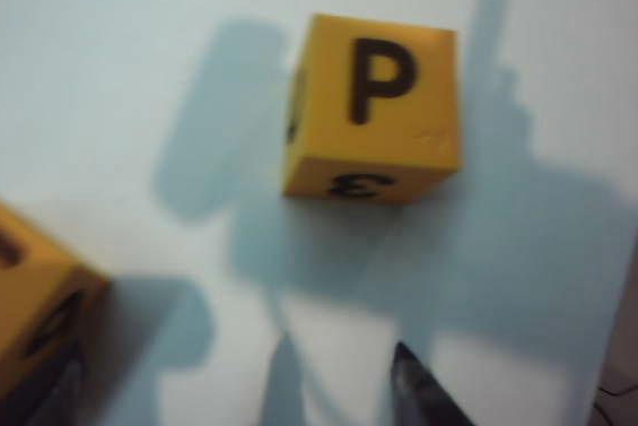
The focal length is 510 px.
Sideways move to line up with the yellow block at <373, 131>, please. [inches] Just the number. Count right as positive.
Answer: 1.4
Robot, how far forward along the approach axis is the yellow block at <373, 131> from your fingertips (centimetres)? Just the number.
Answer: 7.8
